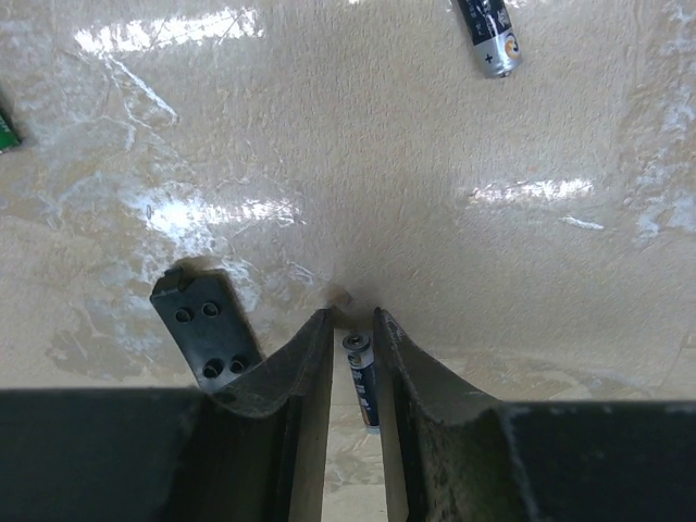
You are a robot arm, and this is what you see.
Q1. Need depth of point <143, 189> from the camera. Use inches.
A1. 5.4 inches.

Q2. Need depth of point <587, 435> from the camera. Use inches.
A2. 1.2 inches.

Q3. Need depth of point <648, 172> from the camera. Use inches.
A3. 4.8 inches.

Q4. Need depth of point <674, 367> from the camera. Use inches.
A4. 6.0 inches.

